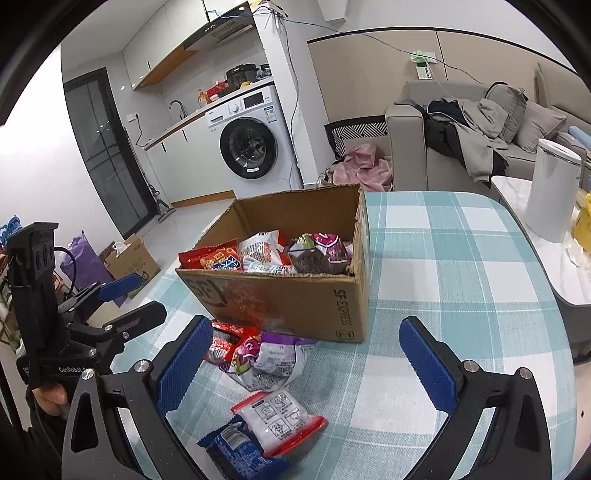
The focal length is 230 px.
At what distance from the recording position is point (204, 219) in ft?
6.170

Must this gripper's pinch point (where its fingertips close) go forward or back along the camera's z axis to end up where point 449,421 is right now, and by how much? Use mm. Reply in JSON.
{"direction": "back", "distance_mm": 88}

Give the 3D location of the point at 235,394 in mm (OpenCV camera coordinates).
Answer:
(-75, 147, 200)

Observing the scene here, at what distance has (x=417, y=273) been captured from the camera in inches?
10.46

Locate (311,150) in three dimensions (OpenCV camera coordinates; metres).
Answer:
(0.032, -0.719, 1.424)

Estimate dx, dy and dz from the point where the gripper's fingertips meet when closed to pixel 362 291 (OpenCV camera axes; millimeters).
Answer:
(42, -9, 43)

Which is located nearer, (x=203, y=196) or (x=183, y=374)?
(x=183, y=374)

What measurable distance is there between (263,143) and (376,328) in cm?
161.9

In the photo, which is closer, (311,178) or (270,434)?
(270,434)

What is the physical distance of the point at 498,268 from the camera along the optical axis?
22.7 cm

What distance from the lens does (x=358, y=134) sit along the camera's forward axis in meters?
1.682

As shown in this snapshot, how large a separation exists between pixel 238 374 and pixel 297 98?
1.511m

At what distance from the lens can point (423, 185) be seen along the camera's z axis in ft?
3.544

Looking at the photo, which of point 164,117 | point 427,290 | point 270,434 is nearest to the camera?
point 270,434

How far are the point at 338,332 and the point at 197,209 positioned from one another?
91.52 inches

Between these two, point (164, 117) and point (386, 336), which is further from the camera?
point (164, 117)

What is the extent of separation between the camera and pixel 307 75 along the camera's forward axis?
4.193ft

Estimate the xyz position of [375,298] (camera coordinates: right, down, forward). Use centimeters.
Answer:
(8.2, 5.0, 25.7)

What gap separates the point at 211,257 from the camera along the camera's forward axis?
0.243 metres

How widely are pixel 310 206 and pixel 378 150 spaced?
1.732 m

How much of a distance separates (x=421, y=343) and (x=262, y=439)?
15.2 centimetres

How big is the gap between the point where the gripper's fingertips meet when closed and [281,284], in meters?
0.055

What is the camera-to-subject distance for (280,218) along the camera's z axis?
329 millimetres

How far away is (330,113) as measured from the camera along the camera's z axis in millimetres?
1664

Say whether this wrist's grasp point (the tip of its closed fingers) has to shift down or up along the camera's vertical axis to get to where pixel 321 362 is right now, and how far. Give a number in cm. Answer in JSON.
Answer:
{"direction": "down", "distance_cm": 7.2}

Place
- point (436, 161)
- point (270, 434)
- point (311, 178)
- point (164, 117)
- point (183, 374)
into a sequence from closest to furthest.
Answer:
point (183, 374)
point (270, 434)
point (436, 161)
point (311, 178)
point (164, 117)

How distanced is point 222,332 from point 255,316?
5.2cm
